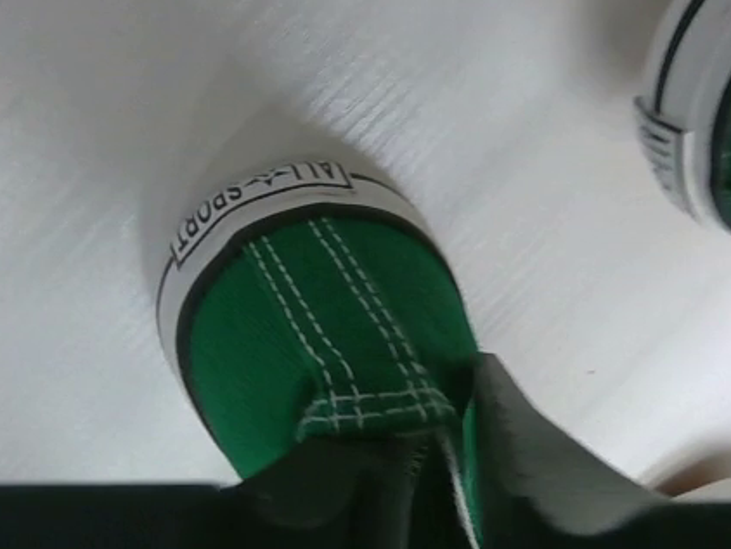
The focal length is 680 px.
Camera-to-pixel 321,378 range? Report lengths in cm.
approx. 11.6 cm
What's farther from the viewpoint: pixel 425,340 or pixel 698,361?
pixel 698,361
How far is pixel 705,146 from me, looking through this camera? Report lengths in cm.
approx. 12.0 cm
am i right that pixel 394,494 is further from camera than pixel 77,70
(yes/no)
no
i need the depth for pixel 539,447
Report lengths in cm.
approx. 9.0 cm
